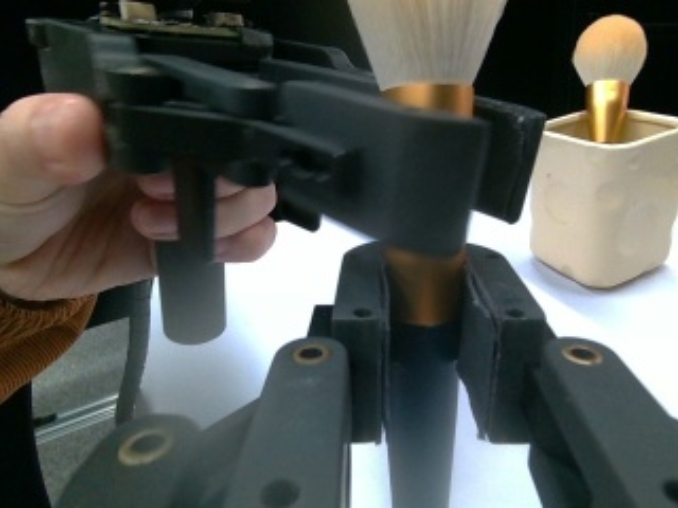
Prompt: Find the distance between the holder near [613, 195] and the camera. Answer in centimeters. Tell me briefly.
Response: The distance from the camera to the holder near [613, 195] is 27.7 centimeters.

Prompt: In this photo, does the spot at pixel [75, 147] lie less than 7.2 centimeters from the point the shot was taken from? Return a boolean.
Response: false

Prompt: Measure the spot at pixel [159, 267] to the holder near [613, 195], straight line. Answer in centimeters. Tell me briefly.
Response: Going straight from the spot at pixel [159, 267] to the holder near [613, 195] covers 26.4 centimeters.

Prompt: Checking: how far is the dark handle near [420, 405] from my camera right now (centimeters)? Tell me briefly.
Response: In this image, the depth of the dark handle near [420, 405] is roughly 8.8 centimeters.

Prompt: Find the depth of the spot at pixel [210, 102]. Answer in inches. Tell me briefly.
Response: The spot at pixel [210, 102] is at a depth of 3.8 inches.

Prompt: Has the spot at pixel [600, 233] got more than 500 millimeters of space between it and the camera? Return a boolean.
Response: false

